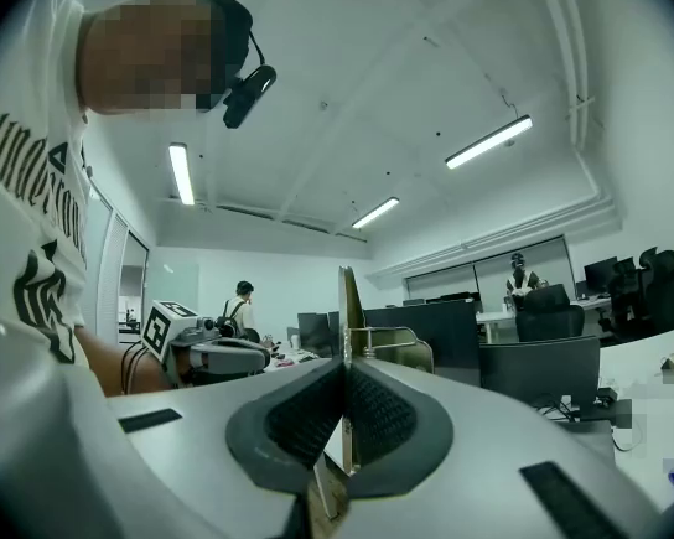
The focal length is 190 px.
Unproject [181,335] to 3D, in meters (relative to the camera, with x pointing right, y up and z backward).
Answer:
(-0.248, -0.106, -0.244)

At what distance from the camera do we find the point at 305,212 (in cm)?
422.3

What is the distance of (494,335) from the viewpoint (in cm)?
259.2

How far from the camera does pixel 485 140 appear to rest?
4.953 feet

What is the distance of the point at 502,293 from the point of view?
2.716 metres

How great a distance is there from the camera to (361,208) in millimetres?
4162

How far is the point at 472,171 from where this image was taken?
2.714 meters

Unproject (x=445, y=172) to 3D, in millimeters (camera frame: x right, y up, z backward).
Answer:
(1967, 1756, -2861)

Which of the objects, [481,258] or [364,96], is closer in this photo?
[364,96]

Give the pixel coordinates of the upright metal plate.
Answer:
[351,307]

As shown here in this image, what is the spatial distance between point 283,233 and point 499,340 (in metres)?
4.809

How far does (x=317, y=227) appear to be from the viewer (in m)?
4.634

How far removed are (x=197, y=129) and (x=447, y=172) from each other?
13.277 feet

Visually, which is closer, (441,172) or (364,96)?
(364,96)

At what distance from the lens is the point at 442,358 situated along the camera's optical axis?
24.61 inches

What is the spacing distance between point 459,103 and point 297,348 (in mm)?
3649

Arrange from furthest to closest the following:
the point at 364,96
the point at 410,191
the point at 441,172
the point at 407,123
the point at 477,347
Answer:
the point at 410,191, the point at 441,172, the point at 407,123, the point at 364,96, the point at 477,347

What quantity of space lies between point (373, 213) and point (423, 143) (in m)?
1.414
